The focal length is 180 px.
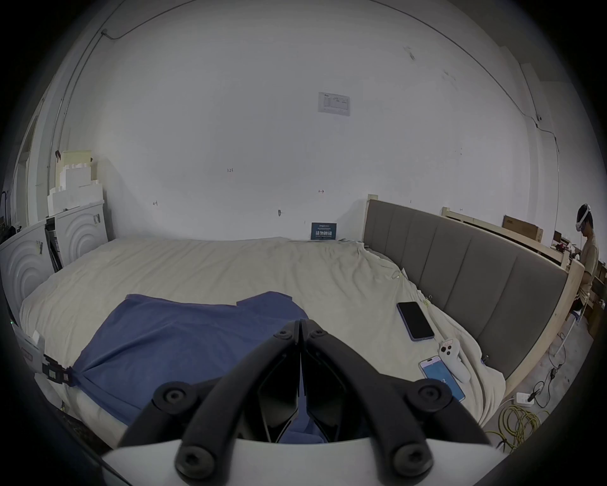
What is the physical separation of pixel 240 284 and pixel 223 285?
65 millimetres

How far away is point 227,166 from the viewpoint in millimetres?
1044

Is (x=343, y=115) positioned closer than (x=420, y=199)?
Yes

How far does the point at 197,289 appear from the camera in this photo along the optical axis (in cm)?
55.8

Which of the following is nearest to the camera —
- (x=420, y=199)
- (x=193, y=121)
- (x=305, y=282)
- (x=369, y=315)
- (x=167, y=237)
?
(x=369, y=315)

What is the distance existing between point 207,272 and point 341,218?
92.0 centimetres

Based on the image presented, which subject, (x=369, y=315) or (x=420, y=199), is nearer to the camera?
(x=369, y=315)

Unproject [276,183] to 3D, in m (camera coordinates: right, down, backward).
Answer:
(-0.176, -0.389, -1.119)

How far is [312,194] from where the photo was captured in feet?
3.821

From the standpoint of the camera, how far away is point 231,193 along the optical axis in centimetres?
110.3

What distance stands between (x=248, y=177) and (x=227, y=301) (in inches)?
33.09

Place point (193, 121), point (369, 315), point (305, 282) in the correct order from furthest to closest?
point (193, 121) > point (305, 282) > point (369, 315)

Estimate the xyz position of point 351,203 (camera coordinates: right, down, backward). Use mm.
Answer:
(332, -279, -1210)

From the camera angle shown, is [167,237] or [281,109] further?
[167,237]

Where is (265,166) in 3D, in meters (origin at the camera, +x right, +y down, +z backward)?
(-0.250, -0.494, -1.076)

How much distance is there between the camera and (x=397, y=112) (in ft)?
3.307

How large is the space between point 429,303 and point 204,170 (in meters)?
1.403

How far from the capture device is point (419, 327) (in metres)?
0.416

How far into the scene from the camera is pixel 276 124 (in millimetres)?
992

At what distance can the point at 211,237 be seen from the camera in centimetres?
117.6

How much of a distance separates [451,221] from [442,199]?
1.147 m

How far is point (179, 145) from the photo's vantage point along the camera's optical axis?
941mm

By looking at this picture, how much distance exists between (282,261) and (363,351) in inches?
21.66
